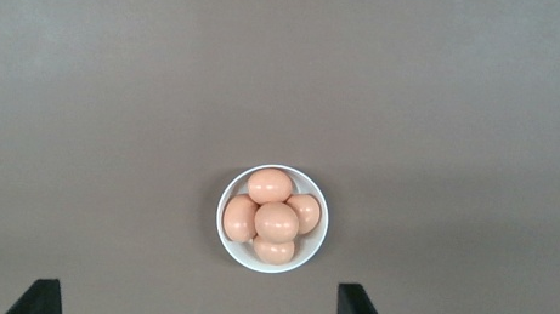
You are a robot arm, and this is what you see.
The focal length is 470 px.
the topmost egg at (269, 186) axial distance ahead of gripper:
33.1 cm.
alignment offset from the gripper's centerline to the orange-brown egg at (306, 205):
Right by 9.1 cm; down by 6.9 cm.
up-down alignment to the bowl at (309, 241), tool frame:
Down by 11.4 cm.
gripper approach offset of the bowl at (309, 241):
34.5 cm.
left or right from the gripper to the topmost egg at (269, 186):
Right.
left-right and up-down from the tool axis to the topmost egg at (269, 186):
Right by 5.0 cm; down by 4.7 cm.
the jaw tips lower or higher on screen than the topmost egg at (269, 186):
Lower.
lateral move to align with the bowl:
Right by 9.6 cm.
